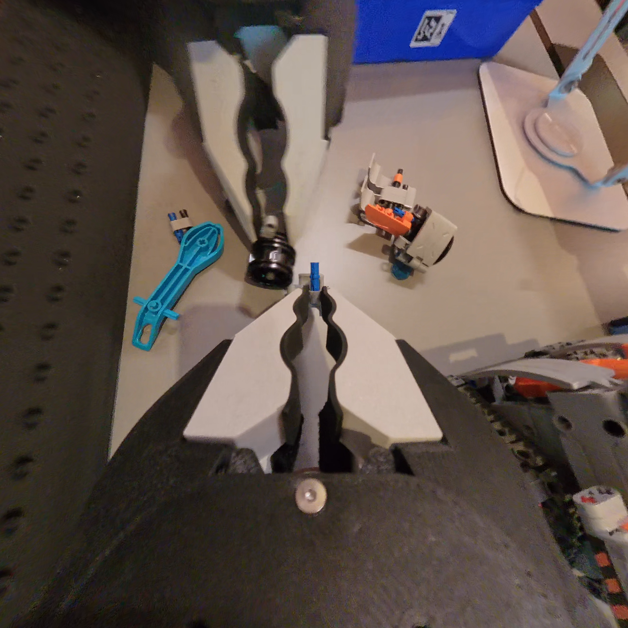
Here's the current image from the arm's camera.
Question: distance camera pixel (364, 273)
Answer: about 0.213 m

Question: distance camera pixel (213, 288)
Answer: about 0.186 m

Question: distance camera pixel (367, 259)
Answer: about 0.218 m

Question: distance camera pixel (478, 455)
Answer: about 0.060 m

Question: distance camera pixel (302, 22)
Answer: about 0.121 m

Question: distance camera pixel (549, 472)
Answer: about 0.113 m

